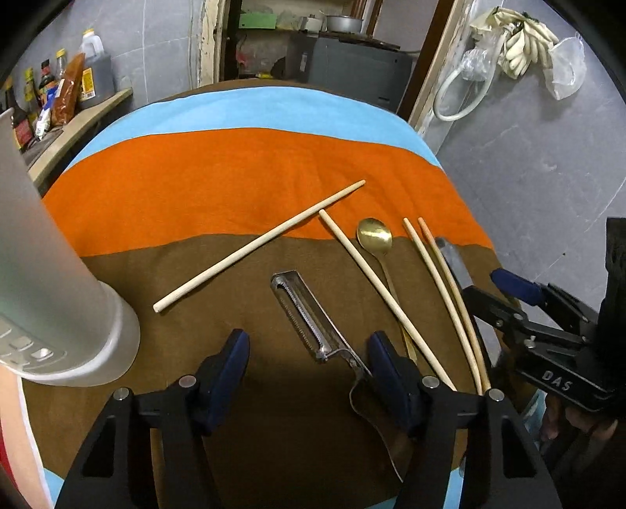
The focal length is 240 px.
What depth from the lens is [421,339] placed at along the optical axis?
12.5 cm

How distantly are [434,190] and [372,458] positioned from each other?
26.0 centimetres

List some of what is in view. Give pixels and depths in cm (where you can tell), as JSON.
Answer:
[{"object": "grey wall", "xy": [547, 156]}, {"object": "metal peeler", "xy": [309, 319], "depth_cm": 12.6}, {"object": "translucent plastic cup", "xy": [47, 282]}, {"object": "gold spoon", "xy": [375, 234], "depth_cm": 16.1}, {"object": "grey cabinet", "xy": [352, 66]}, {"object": "striped cloth", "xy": [242, 164], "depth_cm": 18.8}]

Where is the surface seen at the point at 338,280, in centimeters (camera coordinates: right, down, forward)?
(1.7, 0.4, 14.3)

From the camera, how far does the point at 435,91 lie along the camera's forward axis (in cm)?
54.9

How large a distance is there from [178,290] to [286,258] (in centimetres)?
6.6

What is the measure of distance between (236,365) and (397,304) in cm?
9.5

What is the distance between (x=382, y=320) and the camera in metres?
0.133

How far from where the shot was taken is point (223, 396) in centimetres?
7.8

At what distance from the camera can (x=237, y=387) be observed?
0.332ft

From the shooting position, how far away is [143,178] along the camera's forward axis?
16.2 centimetres

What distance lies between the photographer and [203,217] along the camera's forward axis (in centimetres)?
15.2

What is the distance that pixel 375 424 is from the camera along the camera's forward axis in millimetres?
100

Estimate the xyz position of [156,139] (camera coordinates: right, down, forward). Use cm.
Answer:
(-16.3, -14.4, 19.1)

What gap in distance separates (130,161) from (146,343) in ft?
0.599

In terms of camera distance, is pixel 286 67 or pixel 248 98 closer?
pixel 248 98

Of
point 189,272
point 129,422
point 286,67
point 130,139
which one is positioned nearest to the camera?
point 129,422

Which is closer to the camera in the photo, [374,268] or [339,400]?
[339,400]
